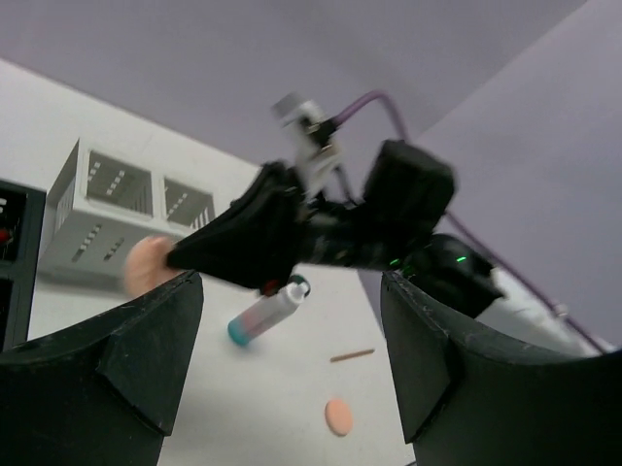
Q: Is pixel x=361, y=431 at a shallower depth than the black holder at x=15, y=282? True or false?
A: false
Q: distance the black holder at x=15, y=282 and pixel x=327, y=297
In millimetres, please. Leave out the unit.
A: 613
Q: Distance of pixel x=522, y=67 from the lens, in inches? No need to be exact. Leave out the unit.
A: 34
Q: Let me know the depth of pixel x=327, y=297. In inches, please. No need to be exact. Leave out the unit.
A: 33
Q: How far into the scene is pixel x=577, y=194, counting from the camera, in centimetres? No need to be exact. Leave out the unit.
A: 75
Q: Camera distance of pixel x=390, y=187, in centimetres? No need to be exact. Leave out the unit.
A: 31
